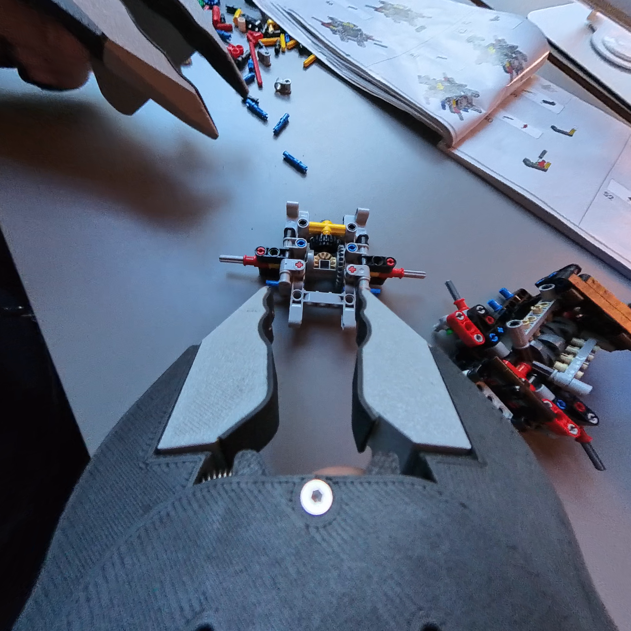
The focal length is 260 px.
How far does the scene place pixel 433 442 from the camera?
63mm

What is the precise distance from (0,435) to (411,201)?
0.323 metres

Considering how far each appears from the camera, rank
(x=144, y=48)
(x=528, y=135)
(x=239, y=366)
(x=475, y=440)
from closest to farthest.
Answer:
(x=475, y=440) < (x=239, y=366) < (x=144, y=48) < (x=528, y=135)

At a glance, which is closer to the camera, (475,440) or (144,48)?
(475,440)

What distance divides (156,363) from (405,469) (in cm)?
14.5

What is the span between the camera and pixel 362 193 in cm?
21.9

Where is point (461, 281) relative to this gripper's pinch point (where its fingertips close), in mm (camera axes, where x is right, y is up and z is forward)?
(110, 11, 46)

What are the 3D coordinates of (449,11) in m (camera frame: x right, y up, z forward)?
(0.159, 0.361, 0.313)

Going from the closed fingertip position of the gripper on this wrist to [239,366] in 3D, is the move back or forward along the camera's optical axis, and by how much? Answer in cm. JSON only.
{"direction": "back", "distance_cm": 6.9}

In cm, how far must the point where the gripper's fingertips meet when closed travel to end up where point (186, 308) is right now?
8.3

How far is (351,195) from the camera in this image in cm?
21.7

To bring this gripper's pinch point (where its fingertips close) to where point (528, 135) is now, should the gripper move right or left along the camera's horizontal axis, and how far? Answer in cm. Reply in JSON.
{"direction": "right", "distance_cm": 21.2}

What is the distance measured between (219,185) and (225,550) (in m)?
0.221

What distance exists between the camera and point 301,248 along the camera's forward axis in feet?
0.530

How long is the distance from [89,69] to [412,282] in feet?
0.920

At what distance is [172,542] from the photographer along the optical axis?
4.4 centimetres

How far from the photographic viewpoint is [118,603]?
3.8 cm

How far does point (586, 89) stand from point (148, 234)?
1.667ft

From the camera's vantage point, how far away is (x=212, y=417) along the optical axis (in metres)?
0.069

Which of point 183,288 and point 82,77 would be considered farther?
point 82,77

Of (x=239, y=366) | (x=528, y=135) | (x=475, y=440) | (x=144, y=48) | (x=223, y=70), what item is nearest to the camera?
(x=475, y=440)

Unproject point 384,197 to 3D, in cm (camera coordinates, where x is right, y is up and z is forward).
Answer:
(5.7, 9.8, 22.0)

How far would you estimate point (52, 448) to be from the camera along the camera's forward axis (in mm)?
182

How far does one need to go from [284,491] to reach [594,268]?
0.299 metres

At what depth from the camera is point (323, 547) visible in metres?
0.044

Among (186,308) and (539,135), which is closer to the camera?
(186,308)

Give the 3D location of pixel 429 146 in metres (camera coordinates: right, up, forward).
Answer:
(0.107, 0.159, 0.249)
